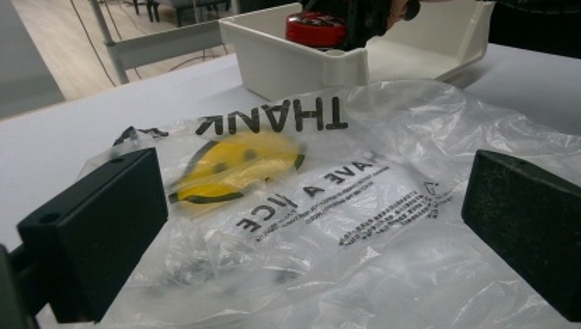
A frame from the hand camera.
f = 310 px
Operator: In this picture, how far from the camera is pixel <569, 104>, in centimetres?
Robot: It's 33.4 centimetres away.
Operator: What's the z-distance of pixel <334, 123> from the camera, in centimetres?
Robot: The depth is 25.3 centimetres.
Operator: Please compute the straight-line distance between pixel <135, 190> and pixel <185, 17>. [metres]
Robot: 2.893 metres or so.
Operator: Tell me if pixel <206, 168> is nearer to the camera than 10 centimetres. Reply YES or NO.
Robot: NO
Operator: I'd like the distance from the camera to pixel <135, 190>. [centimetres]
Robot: Roughly 7.8 centimetres from the viewpoint.
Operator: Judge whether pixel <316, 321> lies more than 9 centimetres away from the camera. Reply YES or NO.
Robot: YES
